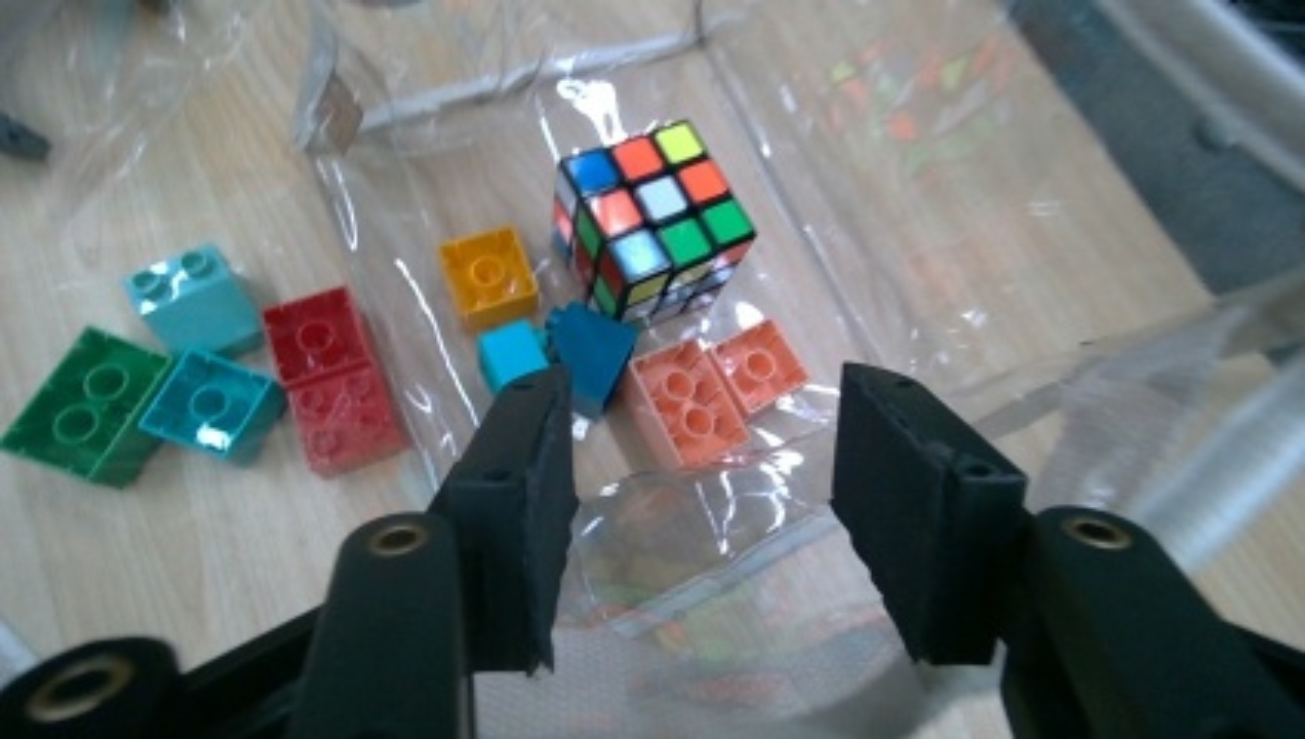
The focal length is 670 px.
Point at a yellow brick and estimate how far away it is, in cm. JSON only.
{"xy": [490, 278], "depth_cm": 27.0}
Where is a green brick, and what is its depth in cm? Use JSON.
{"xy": [84, 404], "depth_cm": 22.3}
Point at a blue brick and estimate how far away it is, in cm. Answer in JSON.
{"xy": [595, 352], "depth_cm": 25.0}
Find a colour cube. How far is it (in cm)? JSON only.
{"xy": [657, 207], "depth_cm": 24.2}
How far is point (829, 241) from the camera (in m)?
0.32
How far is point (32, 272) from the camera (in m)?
0.25
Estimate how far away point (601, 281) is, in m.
0.25
